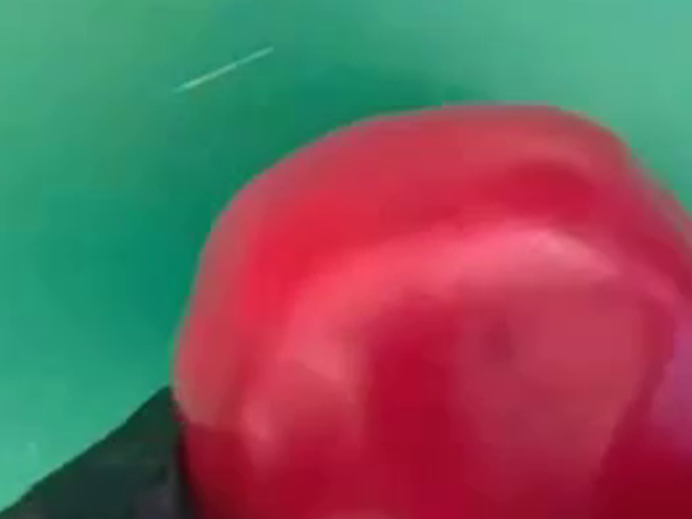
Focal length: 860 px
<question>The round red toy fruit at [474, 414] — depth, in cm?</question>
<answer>It's roughly 7.3 cm from the lens.</answer>
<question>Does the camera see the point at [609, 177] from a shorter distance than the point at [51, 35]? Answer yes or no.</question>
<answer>Yes</answer>
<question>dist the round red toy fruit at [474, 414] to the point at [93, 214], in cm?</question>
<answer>I get 7.2 cm.</answer>
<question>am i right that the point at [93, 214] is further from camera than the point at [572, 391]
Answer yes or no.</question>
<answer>Yes</answer>
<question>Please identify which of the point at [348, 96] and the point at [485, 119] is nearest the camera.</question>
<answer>It looks like the point at [485, 119] is nearer.</answer>
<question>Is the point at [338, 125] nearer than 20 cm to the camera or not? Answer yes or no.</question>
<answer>Yes</answer>
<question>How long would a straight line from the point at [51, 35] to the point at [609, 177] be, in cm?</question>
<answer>~7.9 cm</answer>
